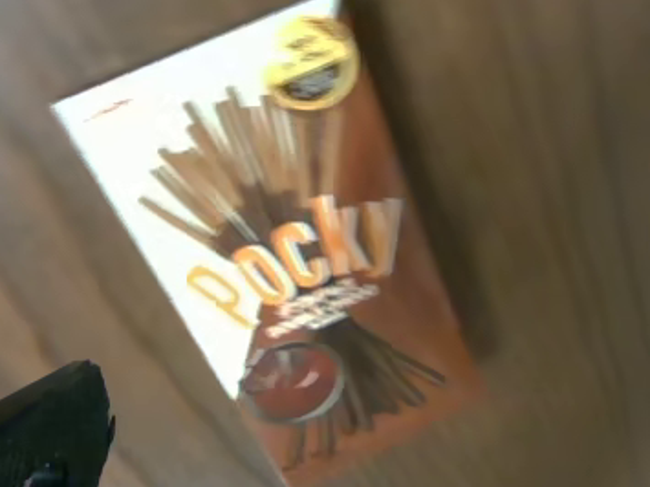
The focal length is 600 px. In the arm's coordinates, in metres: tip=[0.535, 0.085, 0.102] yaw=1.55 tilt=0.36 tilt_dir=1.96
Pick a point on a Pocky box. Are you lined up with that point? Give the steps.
Pocky box: pixel (271, 227)
Going straight down, the gripper lands at: (291, 230)
Offset right in the image ≈ -0.005 m
Offset up in the image ≈ 0.002 m
Image right, in the arm's axes = (cos(yaw), sin(yaw)) = (cos(1.55), sin(1.55)) = (0.021, 1.000)
Image up, in the arm's axes = (-sin(yaw), cos(yaw)) = (-1.000, 0.021)
Move = offset right * image right + offset up * image up = -0.005 * (0.021, 1.000) + 0.002 * (-1.000, 0.021) = (-0.002, -0.005) m
Target = tip + move = (0.535, 0.085) + (-0.002, -0.005) = (0.533, 0.080) m
Length of the move = sqrt((-0.002)^2 + (-0.005)^2) = 0.005 m
Lined up (within 0.02 m)? 0.005 < 0.02, so yes
